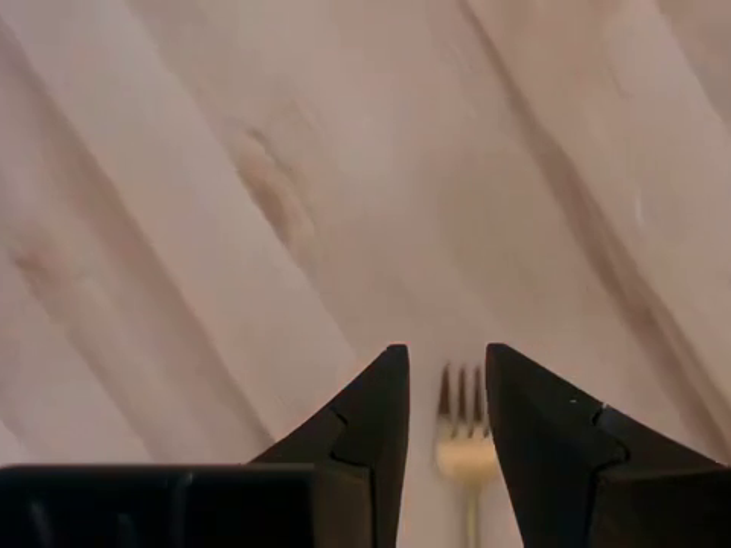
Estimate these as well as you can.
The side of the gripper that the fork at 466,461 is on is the right.
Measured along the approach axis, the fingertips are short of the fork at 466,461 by 4.4 cm.
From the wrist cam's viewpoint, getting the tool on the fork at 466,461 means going down.
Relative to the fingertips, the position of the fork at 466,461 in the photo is lower.
